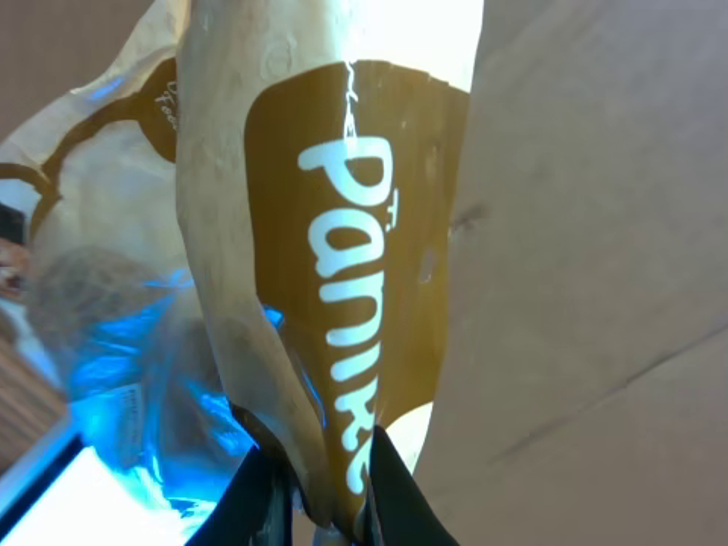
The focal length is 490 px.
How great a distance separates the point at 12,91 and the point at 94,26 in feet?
0.20

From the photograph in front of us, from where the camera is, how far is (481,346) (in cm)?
23.0

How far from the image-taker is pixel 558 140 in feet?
0.66

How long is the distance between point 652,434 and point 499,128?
0.15 m

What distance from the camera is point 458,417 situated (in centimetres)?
24.2

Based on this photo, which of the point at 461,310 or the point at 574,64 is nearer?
the point at 574,64

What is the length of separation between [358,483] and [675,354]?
0.19 meters

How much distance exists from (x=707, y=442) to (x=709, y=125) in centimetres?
13.4

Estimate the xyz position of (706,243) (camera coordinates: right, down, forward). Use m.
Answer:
(0.134, -0.012, 0.201)

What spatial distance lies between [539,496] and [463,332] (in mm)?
92

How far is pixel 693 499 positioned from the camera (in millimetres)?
231

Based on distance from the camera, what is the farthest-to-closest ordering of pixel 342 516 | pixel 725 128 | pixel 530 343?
pixel 530 343 > pixel 725 128 > pixel 342 516

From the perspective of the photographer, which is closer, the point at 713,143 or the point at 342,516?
the point at 342,516

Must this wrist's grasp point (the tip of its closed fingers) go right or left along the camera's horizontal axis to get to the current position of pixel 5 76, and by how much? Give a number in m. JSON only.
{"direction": "left", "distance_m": 0.180}

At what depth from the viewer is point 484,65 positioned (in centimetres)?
19.9

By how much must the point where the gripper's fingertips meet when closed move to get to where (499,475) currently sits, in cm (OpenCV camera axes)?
(7.3, 6.5, 15.1)

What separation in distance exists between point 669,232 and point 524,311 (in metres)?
0.06

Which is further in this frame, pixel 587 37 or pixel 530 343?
pixel 530 343

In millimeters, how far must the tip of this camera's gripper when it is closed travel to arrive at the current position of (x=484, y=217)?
145

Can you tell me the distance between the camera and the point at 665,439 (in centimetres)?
22.6

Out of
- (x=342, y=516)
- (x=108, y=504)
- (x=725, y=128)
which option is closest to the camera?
(x=342, y=516)

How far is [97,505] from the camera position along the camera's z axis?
6.31 inches

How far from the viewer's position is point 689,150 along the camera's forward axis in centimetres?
19.4

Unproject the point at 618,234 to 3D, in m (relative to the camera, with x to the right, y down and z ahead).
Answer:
(0.103, -0.016, 0.206)

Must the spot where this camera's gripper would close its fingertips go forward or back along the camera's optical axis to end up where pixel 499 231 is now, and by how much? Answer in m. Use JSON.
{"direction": "forward", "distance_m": 0.120}

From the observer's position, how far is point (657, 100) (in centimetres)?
19.1

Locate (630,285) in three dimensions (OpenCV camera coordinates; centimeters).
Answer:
(11.0, 0.5, 21.1)
